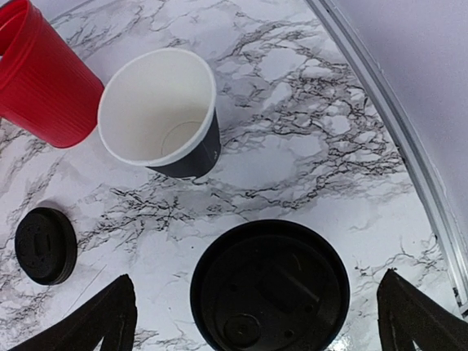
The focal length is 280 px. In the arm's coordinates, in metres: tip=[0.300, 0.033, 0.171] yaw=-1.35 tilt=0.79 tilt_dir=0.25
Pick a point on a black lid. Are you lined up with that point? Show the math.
Black lid: pixel (271, 287)
Where the gripper would land, going straight down: (258, 282)
Offset right in the image ≈ 0.006 m
Offset up in the image ≈ -0.003 m
Image right, in the arm's axes = (cos(yaw), sin(yaw)) = (cos(-1.35), sin(-1.35)) = (0.219, -0.976)
Image up, in the arm's axes = (-sin(yaw), cos(yaw)) = (0.976, 0.219)
Move = offset right × image right + offset up × image up = 0.006 × (0.219, -0.976) + (-0.003) × (0.976, 0.219) = (-0.002, -0.007) m
Target = tip + move = (0.300, 0.033) + (-0.002, -0.007) = (0.298, 0.026) m
Length of the move = √((-0.002)² + (-0.007)²) = 0.007 m
Lined up (within 0.02 m)? 0.007 < 0.02, so yes
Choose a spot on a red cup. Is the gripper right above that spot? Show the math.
Red cup: pixel (50, 90)
Where the gripper would land, going straight down: (258, 282)
Offset right in the image ≈ -0.195 m
Offset up in the image ≈ 0.147 m
Image right, in the arm's axes = (cos(yaw), sin(yaw)) = (cos(-1.35), sin(-1.35)) = (0.219, -0.976)
Image up, in the arm's axes = (-sin(yaw), cos(yaw)) = (0.976, 0.219)
Move = offset right × image right + offset up × image up = -0.195 × (0.219, -0.976) + 0.147 × (0.976, 0.219) = (0.101, 0.223) m
Target = tip + move = (0.300, 0.033) + (0.101, 0.223) = (0.401, 0.256) m
Length of the move = √(0.101² + 0.223²) = 0.245 m
Lined up (within 0.02 m)? 0.245 ≥ 0.02, so no
